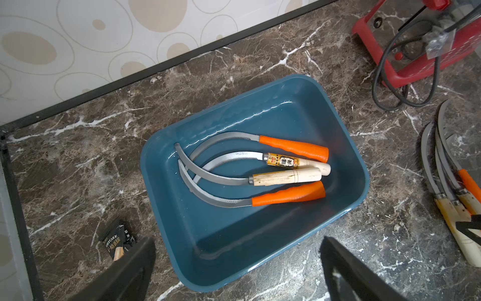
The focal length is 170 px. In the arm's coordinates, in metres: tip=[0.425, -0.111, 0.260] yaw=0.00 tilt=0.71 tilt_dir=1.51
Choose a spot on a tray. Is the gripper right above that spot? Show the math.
Tray: at (219, 241)
Spot straight below the gripper: (232, 209)
Gap right in the image ≈ -0.025 m
Gap up in the image ≈ -0.054 m
Image right, in the arm's axes = (cos(yaw), sin(yaw)) = (cos(0.00), sin(0.00)) = (1.000, 0.000)
Image up, in the arm's axes = (-sin(yaw), cos(yaw)) = (0.000, 1.000)
Move = gap right × image right + gap up × image up = -0.025 × (1.000, 0.000) + (-0.054) × (0.000, 1.000) = (-0.025, -0.054) m
Target = tip + move = (0.425, -0.111) + (-0.025, -0.054) = (0.400, -0.165) m
Length of the move = √((-0.025)² + (-0.054)²) = 0.060 m
Lined up (within 0.02 m)? 0.060 ≥ 0.02, so no
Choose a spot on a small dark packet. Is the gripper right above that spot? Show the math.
Small dark packet: at (117, 239)
Spot straight below the gripper: (232, 209)
Gap right in the image ≈ -0.200 m
Gap up in the image ≈ -0.044 m
Image right, in the arm's axes = (cos(yaw), sin(yaw)) = (cos(0.00), sin(0.00)) = (1.000, 0.000)
Image up, in the arm's axes = (-sin(yaw), cos(yaw)) = (0.000, 1.000)
Move = gap right × image right + gap up × image up = -0.200 × (1.000, 0.000) + (-0.044) × (0.000, 1.000) = (-0.200, -0.044) m
Target = tip + move = (0.425, -0.111) + (-0.200, -0.044) = (0.225, -0.155) m
Length of the move = √((-0.200)² + (-0.044)²) = 0.205 m
Lined up (within 0.02 m)? 0.205 ≥ 0.02, so no
